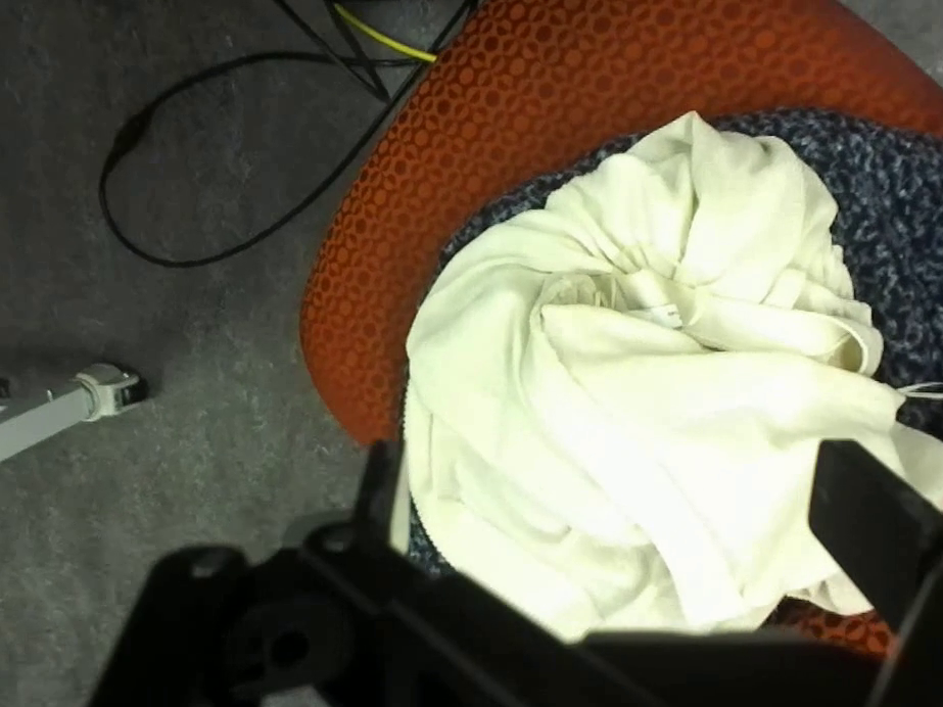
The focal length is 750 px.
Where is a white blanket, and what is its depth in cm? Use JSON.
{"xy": [646, 343], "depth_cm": 41.9}
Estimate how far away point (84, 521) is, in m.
1.37
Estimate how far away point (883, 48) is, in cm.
51.5
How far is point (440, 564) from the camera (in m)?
0.58
